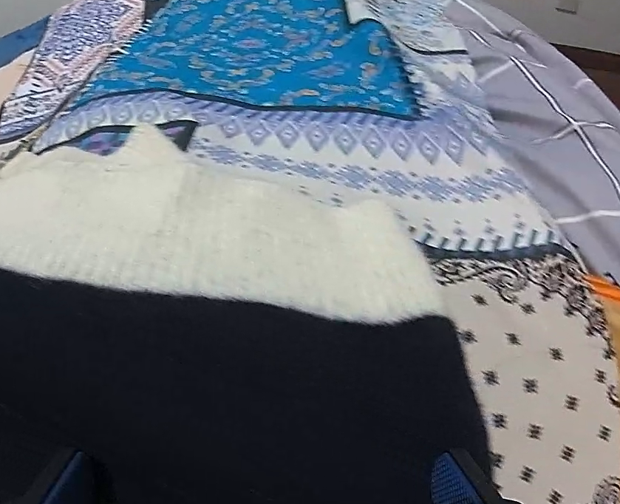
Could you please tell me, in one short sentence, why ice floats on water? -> Ice floats because it is less dense than liquid water.
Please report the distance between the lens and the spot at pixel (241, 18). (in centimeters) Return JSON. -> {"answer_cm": 41.9}
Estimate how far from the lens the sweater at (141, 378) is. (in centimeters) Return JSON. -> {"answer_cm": 11.3}
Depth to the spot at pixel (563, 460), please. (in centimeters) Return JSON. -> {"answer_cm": 16.2}
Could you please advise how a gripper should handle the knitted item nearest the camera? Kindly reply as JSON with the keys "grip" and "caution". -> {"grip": "Pinch a fold of the fabric gently and lift slowly", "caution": "Avoid snagging or stretching the knit, and avoid catching the bedding underneath"}
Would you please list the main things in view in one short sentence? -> I can see a knitted garment, patterned bedding and part of a grey cover with pale lines.
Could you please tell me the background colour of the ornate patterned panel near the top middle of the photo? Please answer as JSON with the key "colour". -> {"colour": "blue"}
